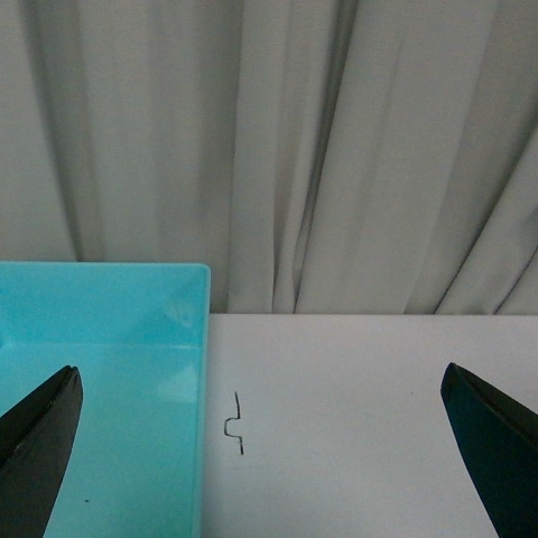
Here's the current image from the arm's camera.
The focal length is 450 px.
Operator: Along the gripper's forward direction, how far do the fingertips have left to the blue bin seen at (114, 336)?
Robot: 12.4in
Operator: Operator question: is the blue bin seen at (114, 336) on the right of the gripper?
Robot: no
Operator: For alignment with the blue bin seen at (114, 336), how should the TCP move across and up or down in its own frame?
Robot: 4.6in to the left, then 9.2in down
